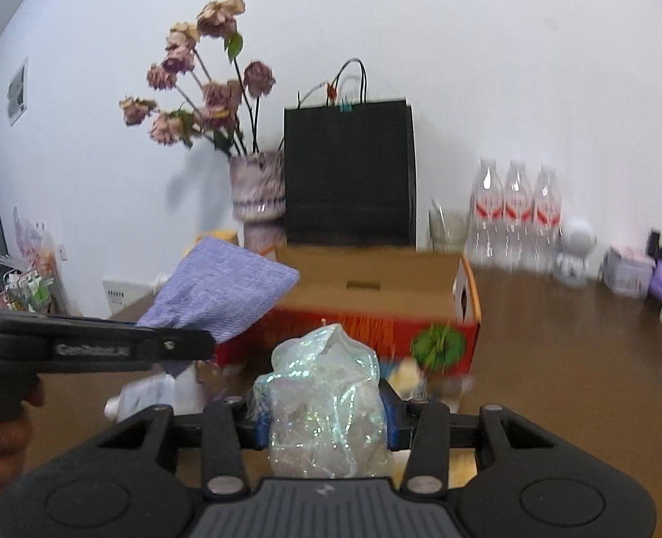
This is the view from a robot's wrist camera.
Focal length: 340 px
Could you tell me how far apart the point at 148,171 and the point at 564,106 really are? They're about 44.7 inches apart.
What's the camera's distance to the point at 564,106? Estimated at 20.3 inches.
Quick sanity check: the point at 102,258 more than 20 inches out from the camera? Yes.
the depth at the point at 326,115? 24.0 inches or so.
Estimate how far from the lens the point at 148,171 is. Approximately 36.9 inches.
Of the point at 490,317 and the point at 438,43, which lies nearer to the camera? the point at 490,317
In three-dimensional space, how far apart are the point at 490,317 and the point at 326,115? Estimated: 18.3 inches.
